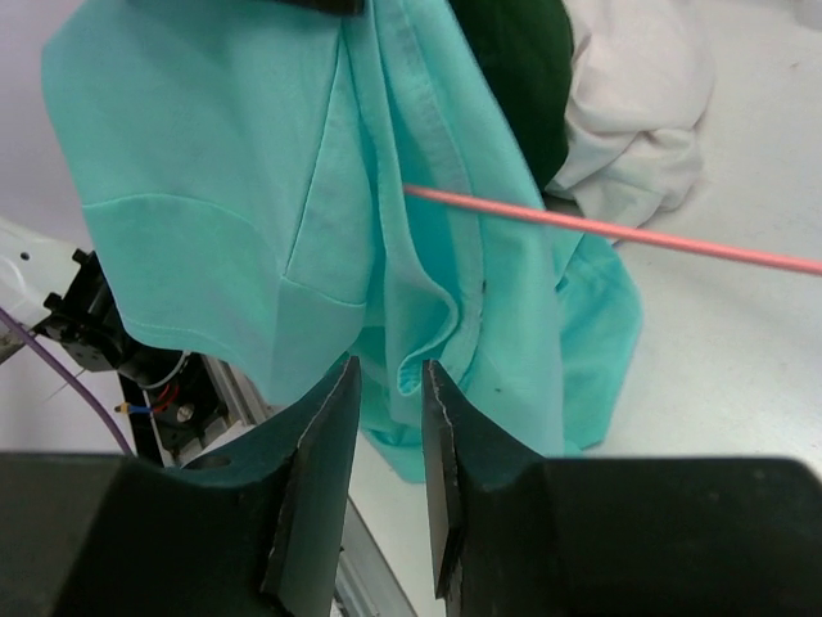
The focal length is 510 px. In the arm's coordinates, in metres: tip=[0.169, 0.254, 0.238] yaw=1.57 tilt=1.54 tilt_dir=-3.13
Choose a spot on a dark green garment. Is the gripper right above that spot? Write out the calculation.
Dark green garment: pixel (520, 39)
Where the gripper would land: (535, 545)
Error right in the image ≈ 0.062 m, ignoring height (the point only appears left of the landing spot because of the viewpoint)
Error up in the image ≈ 0.245 m
Image right, in the arm's axes = (cos(yaw), sin(yaw)) = (cos(1.57), sin(1.57)) = (0.001, 1.000)
Image up, in the arm's axes = (-sin(yaw), cos(yaw)) = (-1.000, 0.001)
Move = error right × image right + error up × image up = 0.062 × (0.001, 1.000) + 0.245 × (-1.000, 0.001) = (-0.245, 0.062) m
Goal = tip + move = (0.169, 0.254) + (-0.245, 0.062) = (-0.076, 0.316) m
Distance to move = √((-0.245)² + 0.062²) = 0.253 m
Lined up (within 0.02 m)? 0.253 ≥ 0.02, so no
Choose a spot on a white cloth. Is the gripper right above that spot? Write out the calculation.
White cloth: pixel (644, 61)
Where the gripper would land: (535, 545)
Error right in the image ≈ 0.156 m
Error up in the image ≈ 0.347 m
Image right, in the arm's axes = (cos(yaw), sin(yaw)) = (cos(1.57), sin(1.57)) = (0.001, 1.000)
Image up, in the arm's axes = (-sin(yaw), cos(yaw)) = (-1.000, 0.001)
Move = error right × image right + error up × image up = 0.156 × (0.001, 1.000) + 0.347 × (-1.000, 0.001) = (-0.347, 0.156) m
Goal = tip + move = (0.169, 0.254) + (-0.347, 0.156) = (-0.178, 0.410) m
Distance to move = √((-0.347)² + 0.156²) = 0.380 m
Lined up (within 0.02 m)? 0.380 ≥ 0.02, so no
